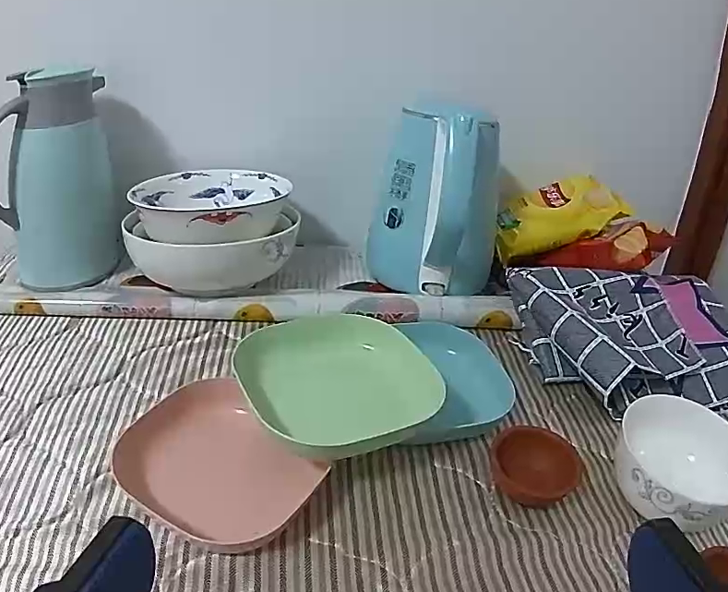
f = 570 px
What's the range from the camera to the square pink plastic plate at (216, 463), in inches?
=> 15.4
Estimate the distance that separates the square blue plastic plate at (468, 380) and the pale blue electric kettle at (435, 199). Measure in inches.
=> 7.3
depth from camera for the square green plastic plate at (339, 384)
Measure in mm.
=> 438
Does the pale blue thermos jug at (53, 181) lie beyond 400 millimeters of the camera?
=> yep
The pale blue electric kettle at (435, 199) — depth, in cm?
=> 56.4
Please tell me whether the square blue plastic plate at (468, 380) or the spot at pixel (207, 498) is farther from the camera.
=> square blue plastic plate at (468, 380)
